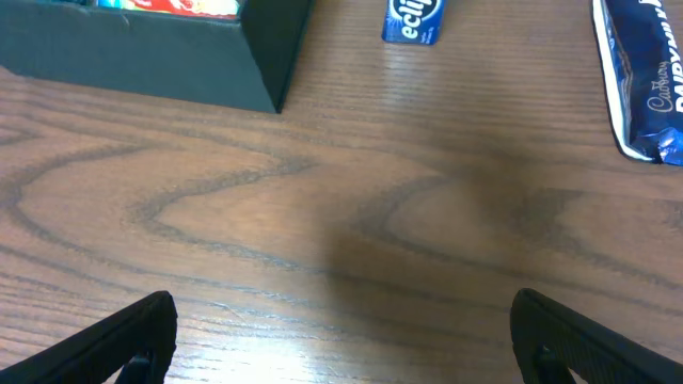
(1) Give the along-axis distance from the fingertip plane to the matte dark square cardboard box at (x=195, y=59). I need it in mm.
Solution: 131
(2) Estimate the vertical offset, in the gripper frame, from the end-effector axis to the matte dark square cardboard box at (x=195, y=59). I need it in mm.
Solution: up: 58
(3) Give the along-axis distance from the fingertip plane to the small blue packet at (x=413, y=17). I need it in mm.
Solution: 179
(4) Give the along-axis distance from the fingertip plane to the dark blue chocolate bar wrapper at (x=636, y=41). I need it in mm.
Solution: 161
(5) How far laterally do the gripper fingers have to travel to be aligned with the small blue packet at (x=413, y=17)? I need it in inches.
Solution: right: 1.9
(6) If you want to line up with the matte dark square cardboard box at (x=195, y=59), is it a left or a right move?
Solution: left
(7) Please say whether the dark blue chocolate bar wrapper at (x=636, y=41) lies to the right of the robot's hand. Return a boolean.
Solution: true
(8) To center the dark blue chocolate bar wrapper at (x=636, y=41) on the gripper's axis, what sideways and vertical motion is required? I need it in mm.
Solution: right: 183, up: 67
